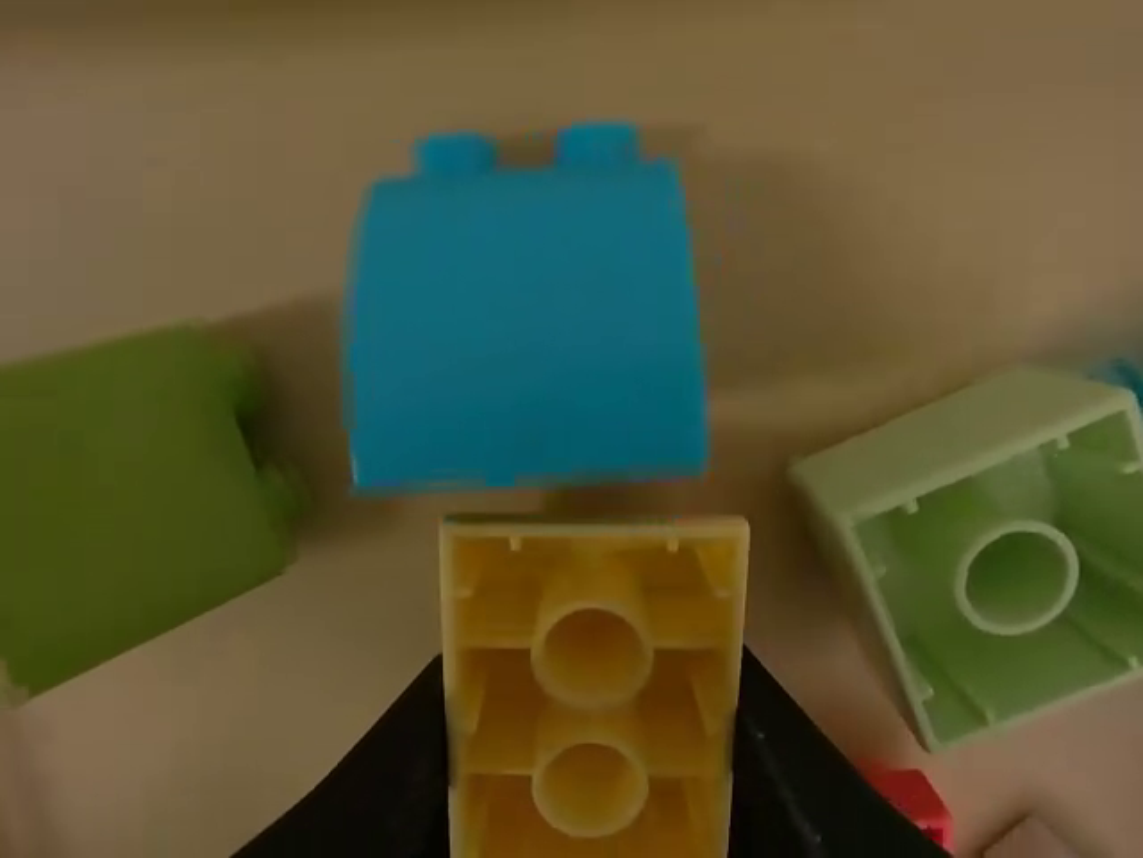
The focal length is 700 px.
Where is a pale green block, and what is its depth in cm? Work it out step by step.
Position in the image: (977, 519)
Endpoints: (946, 398), (1073, 694)
Size in the image = sqrt((1073 - 946)^2 + (694 - 398)^2) = 322 px
True size: about 3.8 cm
Distance from the camera = focal length * true size / size in the image = 700 * 3.8 / 322 = 8.3 cm
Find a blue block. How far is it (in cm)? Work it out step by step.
Position in the image: (525, 353)
Endpoints: (346, 320), (695, 297)
Size in the image = sqrt((695 - 346)^2 + (320 - 297)^2) = 350 px
True size: about 3.4 cm
Distance from the camera = focal length * true size / size in the image = 700 * 3.4 / 350 = 6.8 cm
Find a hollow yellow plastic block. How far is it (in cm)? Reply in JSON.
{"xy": [593, 635], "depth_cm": 7.8}
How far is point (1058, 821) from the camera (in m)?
0.11
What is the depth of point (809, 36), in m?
0.09
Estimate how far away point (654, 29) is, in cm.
8.7
